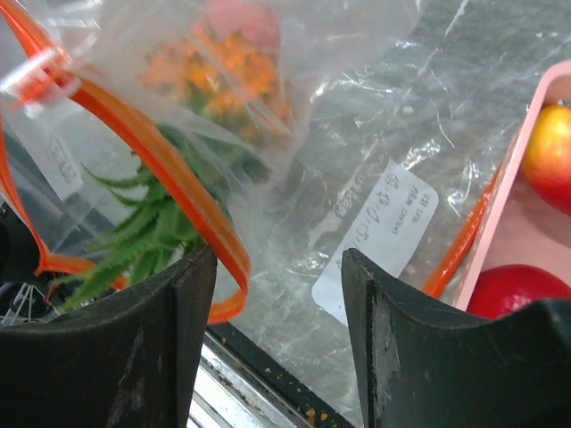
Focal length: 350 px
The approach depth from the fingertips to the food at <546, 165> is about 8.4cm.
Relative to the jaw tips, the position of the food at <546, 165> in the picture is higher.
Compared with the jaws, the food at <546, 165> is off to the right.
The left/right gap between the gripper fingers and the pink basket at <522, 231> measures 18.2cm to the right.
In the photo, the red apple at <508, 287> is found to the right of the gripper.
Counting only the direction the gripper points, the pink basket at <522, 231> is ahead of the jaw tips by 7.9cm.
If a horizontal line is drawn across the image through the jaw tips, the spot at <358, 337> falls below it.
